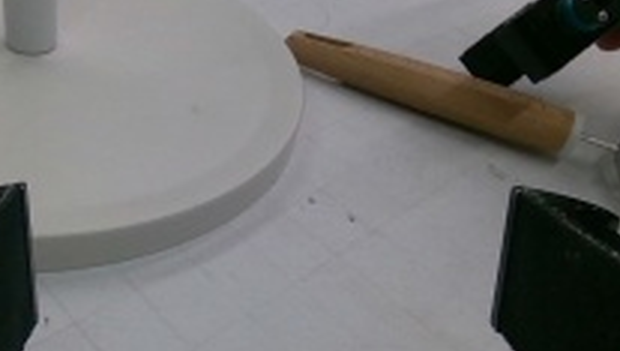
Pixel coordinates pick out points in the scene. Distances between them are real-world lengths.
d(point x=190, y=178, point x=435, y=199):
93mm.
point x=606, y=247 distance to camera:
85mm.
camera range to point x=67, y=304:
161mm.
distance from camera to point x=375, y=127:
271mm.
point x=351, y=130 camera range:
265mm.
